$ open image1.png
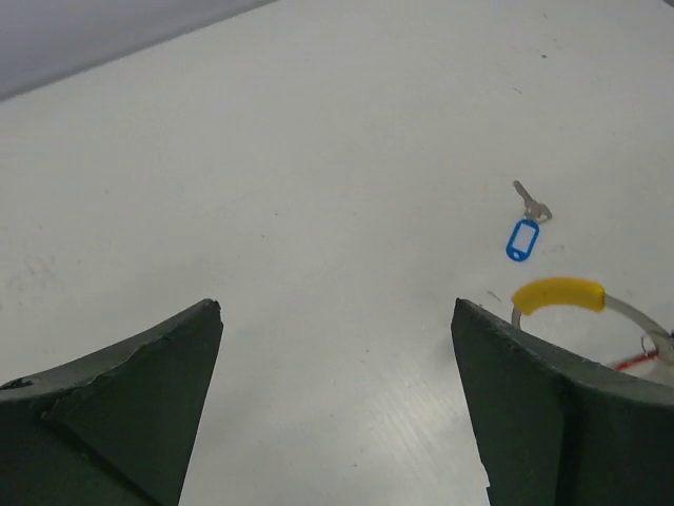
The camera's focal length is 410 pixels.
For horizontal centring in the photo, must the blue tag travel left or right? left
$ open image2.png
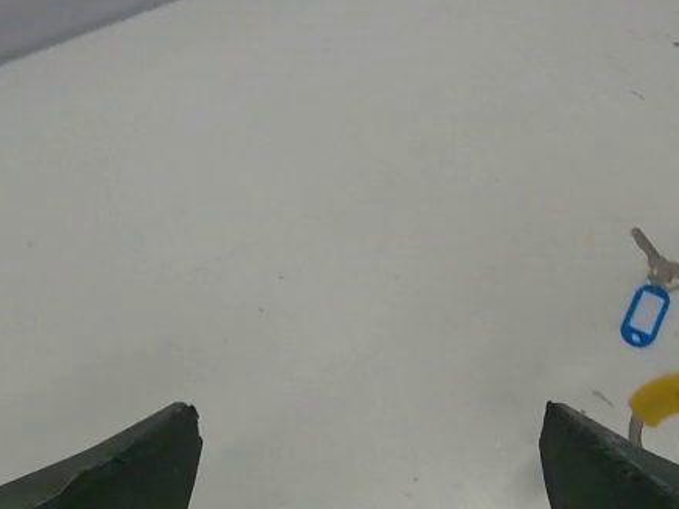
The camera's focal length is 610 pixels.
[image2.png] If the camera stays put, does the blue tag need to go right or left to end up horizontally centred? left
